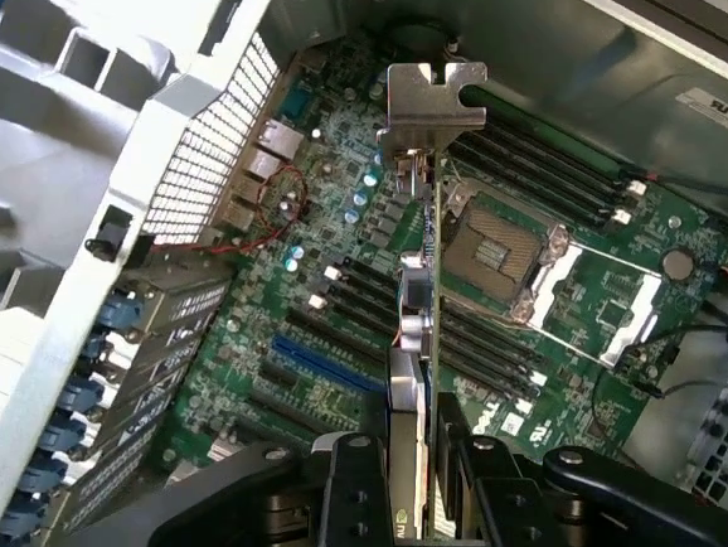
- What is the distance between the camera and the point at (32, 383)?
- The point at (32, 383) sits 17.9 cm from the camera.
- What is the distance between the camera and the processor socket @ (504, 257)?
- The processor socket @ (504, 257) sits 32.0 cm from the camera.
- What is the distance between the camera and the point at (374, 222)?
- The point at (374, 222) sits 32.1 cm from the camera.
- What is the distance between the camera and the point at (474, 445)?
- The point at (474, 445) sits 10.9 cm from the camera.
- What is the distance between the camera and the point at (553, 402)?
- The point at (553, 402) sits 32.5 cm from the camera.
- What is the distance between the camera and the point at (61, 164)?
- The point at (61, 164) sits 33.9 cm from the camera.
